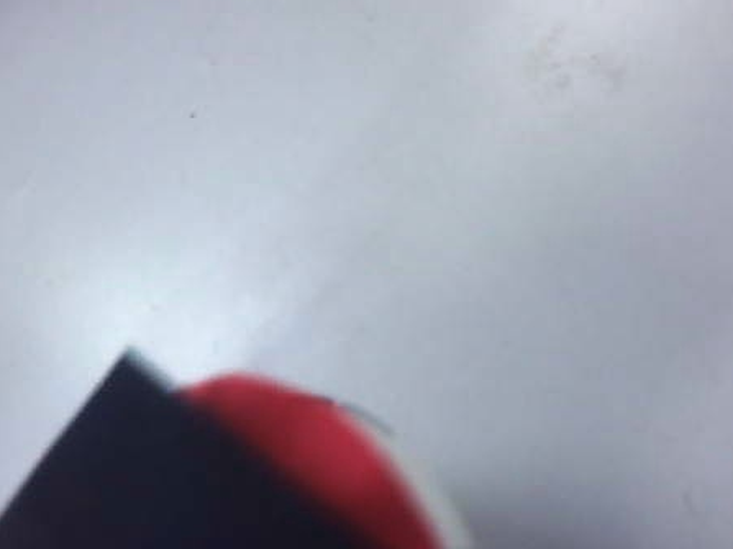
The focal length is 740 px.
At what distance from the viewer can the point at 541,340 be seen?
0.111m

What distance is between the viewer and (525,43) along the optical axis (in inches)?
5.05

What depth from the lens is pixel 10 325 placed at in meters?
0.147

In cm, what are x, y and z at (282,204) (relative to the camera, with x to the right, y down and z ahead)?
(-1.5, -1.3, 13.4)

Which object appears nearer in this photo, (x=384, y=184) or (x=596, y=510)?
(x=596, y=510)

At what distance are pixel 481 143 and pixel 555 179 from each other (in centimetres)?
1.4

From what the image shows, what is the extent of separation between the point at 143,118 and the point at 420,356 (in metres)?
0.078

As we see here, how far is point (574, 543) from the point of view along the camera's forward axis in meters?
0.100

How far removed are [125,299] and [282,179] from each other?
3.7 cm

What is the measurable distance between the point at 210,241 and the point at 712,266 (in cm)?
8.3

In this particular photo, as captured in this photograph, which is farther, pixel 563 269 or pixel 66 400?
pixel 66 400

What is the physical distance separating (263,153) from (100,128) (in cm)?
4.0

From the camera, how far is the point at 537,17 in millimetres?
129

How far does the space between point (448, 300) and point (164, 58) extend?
0.082 meters

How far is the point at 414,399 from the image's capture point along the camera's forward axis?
11.4cm

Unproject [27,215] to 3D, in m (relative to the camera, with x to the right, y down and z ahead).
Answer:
(-0.070, -0.012, 0.155)

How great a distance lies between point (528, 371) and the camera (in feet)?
0.361

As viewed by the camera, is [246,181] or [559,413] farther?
[246,181]

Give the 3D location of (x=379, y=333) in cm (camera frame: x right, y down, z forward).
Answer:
(0.2, 1.0, 12.0)

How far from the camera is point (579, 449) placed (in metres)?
0.104

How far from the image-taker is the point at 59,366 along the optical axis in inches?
5.47
